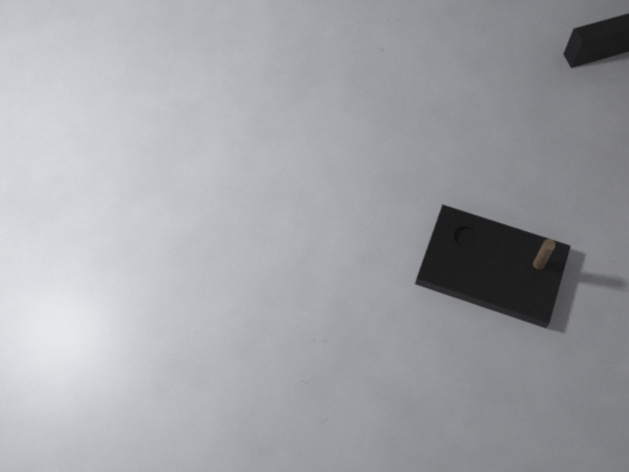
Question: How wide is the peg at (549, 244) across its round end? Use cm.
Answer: 0.9 centimetres.

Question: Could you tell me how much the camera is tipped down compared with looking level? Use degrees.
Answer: 64°.

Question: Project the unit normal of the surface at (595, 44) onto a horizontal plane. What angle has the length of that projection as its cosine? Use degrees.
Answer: 0°.

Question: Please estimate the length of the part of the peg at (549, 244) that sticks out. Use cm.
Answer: 3.6 centimetres.

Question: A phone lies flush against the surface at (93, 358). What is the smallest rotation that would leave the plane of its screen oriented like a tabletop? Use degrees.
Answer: 0°.

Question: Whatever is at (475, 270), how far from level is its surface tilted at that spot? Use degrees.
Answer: 0°.

